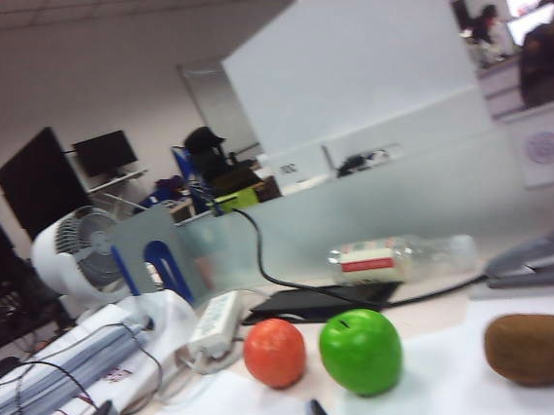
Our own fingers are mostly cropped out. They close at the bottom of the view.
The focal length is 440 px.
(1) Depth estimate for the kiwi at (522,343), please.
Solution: 34.8 centimeters
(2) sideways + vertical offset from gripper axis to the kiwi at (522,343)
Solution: Right by 21.5 centimeters and down by 17.4 centimeters
